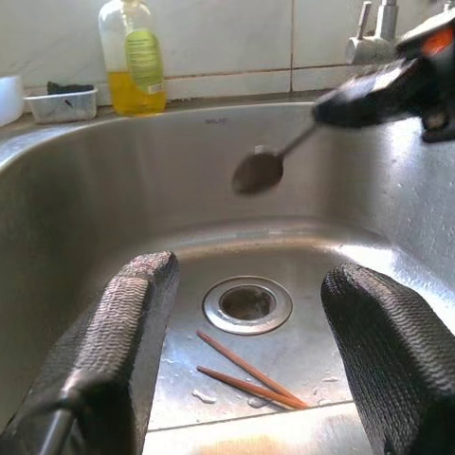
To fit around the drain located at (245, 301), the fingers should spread 4.0 inches.
